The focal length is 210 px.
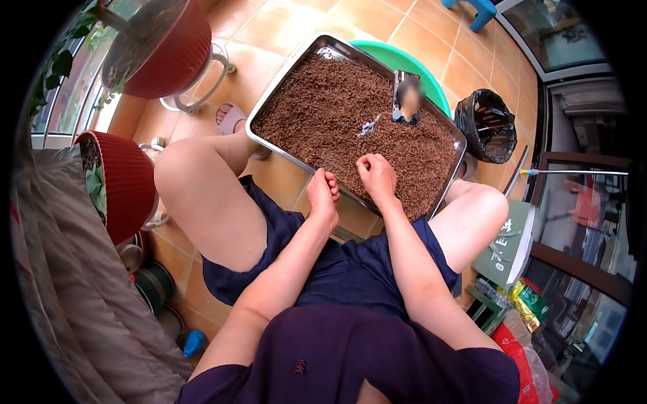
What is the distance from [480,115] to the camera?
619mm

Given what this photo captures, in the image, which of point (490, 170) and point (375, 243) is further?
point (490, 170)

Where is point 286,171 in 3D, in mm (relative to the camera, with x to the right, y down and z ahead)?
(-138, -127, 720)

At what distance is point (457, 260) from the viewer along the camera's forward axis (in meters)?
0.362

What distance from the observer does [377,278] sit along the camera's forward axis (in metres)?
0.412

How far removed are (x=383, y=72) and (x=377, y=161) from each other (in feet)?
1.010

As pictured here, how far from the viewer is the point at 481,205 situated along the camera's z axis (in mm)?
347

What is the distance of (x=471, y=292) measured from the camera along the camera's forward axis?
33.48 inches

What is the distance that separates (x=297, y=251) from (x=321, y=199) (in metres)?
0.109

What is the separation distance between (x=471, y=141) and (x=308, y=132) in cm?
52.0

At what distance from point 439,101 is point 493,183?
0.622 meters

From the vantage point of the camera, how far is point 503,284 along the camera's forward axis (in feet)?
2.097

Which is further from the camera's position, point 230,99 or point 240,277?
point 230,99

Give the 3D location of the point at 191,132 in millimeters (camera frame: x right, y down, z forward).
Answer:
(-527, -292, 652)

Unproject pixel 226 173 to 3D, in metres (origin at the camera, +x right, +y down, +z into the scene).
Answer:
(-0.175, -0.060, 0.332)

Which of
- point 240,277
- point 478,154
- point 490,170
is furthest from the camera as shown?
point 490,170

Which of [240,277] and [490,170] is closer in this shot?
[240,277]

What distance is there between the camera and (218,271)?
1.029 ft

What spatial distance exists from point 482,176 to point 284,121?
0.971m

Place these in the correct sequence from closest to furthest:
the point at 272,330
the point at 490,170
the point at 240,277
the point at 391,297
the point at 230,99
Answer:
1. the point at 272,330
2. the point at 240,277
3. the point at 391,297
4. the point at 230,99
5. the point at 490,170

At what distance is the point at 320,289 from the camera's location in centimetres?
35.5

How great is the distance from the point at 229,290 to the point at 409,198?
511mm

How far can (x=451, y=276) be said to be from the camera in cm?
37.0
